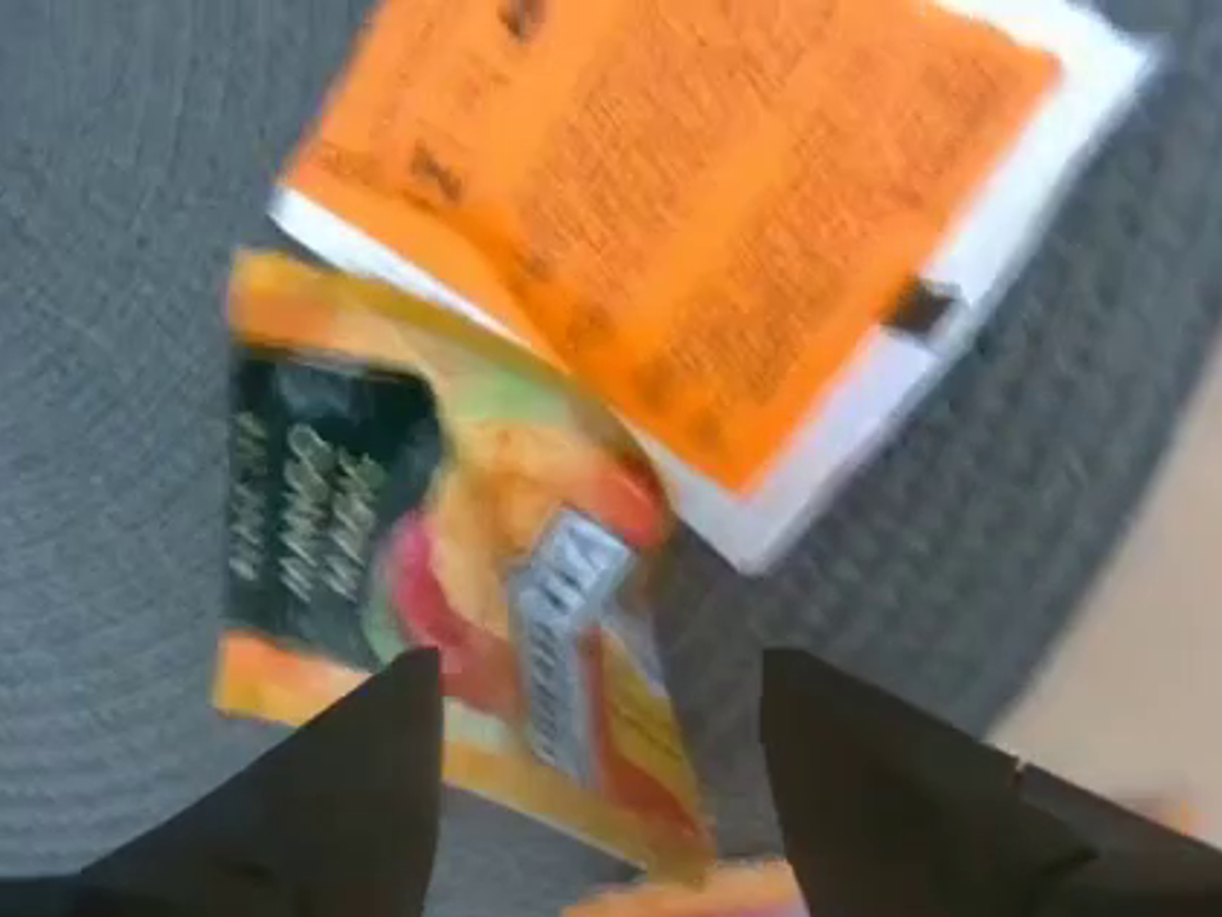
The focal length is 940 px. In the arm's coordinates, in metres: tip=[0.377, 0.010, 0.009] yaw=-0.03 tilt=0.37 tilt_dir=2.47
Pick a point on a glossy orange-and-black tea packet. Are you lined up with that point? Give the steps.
Glossy orange-and-black tea packet: at (431, 593)
Where the gripper would land: (612, 687)
Error right in the picture ≈ -0.024 m
Error up in the picture ≈ 0.008 m
Picture right, in the arm's axes = (cos(yaw), sin(yaw)) = (cos(-0.03), sin(-0.03)) = (1.000, -0.030)
Picture up, in the arm's axes = (-sin(yaw), cos(yaw)) = (0.030, 1.000)
Move = error right × picture right + error up × picture up = -0.024 × (1.000, -0.030) + 0.008 × (0.030, 1.000) = (-0.024, 0.009) m
Goal = tip + move = (0.377, 0.010) + (-0.024, 0.009) = (0.353, 0.019) m
Length of the move = √((-0.024)² + 0.009²) = 0.026 m
Lined up (within 0.02 m)? 0.026 ≥ 0.02, so no
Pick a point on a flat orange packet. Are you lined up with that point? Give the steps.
Flat orange packet: at (721, 204)
Where the gripper would land: (612, 687)
Error right in the picture ≈ 0.010 m
Error up in the picture ≈ 0.055 m
Picture right, in the arm's axes = (cos(yaw), sin(yaw)) = (cos(-0.03), sin(-0.03)) = (1.000, -0.030)
Picture up, in the arm's axes = (-sin(yaw), cos(yaw)) = (0.030, 1.000)
Move = error right × picture right + error up × picture up = 0.010 × (1.000, -0.030) + 0.055 × (0.030, 1.000) = (0.012, 0.055) m
Goal = tip + move = (0.377, 0.010) + (0.012, 0.055) = (0.389, 0.065) m
Length of the move = √(0.012² + 0.055²) = 0.056 m
Lined up (within 0.02 m)? 0.056 ≥ 0.02, so no
